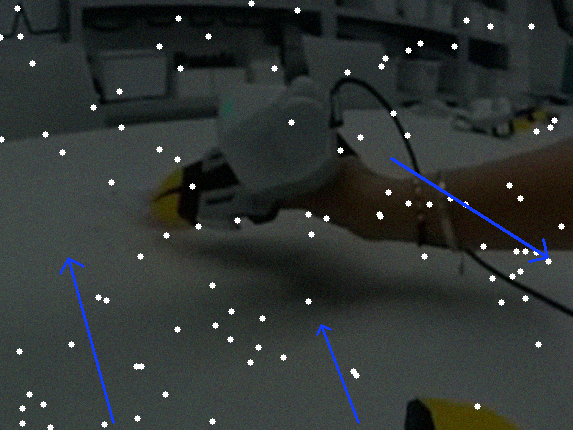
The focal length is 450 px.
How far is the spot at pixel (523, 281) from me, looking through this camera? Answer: 0.357 metres
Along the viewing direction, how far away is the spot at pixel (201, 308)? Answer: 0.302 metres
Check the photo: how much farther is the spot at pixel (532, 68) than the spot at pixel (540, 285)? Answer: 4.696 metres
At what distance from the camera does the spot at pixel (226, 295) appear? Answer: 0.321 metres
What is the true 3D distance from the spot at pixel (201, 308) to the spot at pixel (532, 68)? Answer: 6.146 metres
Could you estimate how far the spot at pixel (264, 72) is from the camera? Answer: 3.185 metres
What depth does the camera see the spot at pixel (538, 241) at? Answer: 0.291 metres
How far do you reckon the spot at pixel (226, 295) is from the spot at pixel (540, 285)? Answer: 0.276 metres
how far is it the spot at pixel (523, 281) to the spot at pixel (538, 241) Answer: 0.082 metres
